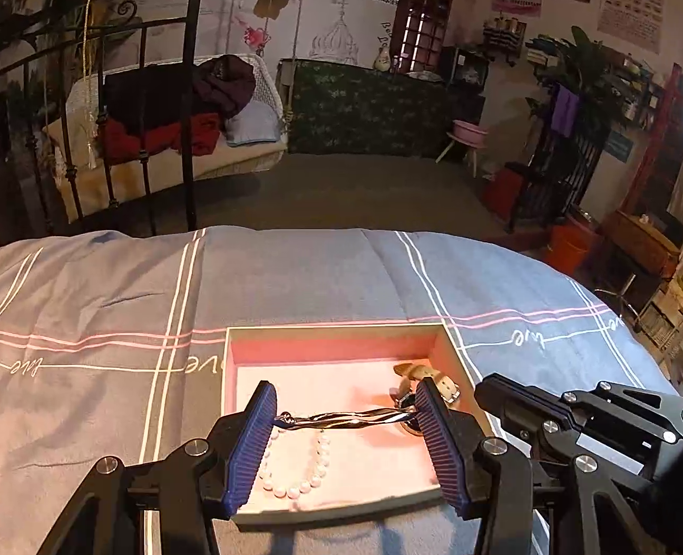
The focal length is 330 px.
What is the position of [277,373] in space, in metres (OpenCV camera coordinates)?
(-0.058, 0.086, 0.281)

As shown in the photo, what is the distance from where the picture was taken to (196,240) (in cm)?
40.7

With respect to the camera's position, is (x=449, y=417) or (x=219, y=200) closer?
(x=449, y=417)

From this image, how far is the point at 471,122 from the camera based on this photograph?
8.986 ft

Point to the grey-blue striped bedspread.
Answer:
(83, 290)

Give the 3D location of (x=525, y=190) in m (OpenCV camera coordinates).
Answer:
(1.118, -0.557, 1.709)

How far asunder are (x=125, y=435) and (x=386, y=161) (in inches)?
102.96

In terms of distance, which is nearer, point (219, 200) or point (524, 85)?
point (219, 200)

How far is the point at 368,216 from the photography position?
1.692 metres

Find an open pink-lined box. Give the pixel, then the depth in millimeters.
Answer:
[331,334], 277 millimeters

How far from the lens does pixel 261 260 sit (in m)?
0.412

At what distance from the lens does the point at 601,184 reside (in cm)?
189.8

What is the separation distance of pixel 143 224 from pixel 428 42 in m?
2.897

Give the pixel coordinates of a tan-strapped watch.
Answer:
(423, 371)

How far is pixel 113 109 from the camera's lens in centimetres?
105.8

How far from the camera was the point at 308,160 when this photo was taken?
227.5cm

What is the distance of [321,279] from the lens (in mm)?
398

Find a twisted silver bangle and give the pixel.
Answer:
(341, 417)

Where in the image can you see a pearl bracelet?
(296, 488)

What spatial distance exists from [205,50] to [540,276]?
2.571 meters

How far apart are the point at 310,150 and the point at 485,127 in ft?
5.953

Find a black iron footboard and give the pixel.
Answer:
[136,105]

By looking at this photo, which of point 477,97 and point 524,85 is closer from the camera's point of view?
point 524,85
